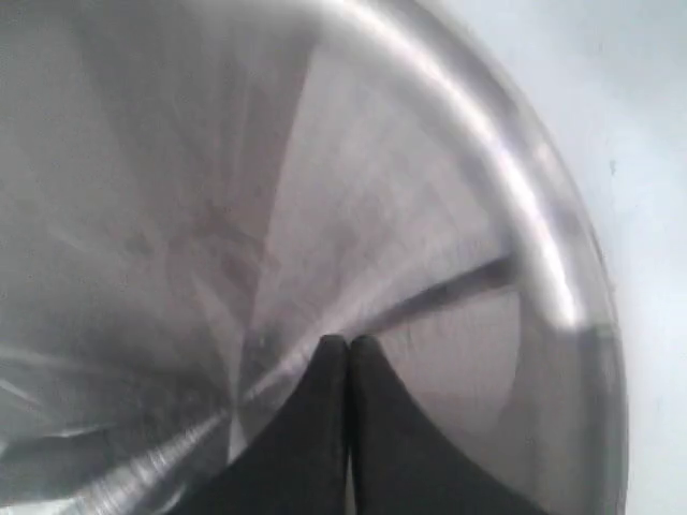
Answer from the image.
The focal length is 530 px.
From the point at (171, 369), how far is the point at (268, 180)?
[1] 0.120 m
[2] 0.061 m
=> 2
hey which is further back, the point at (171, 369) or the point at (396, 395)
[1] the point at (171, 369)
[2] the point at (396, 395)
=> 1
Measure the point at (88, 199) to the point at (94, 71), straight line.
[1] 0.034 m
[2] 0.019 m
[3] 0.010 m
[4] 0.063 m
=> 1
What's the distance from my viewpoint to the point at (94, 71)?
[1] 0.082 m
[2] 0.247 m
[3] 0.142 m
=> 3
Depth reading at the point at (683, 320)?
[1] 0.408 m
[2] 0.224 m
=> 2
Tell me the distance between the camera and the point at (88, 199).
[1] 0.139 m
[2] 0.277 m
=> 1
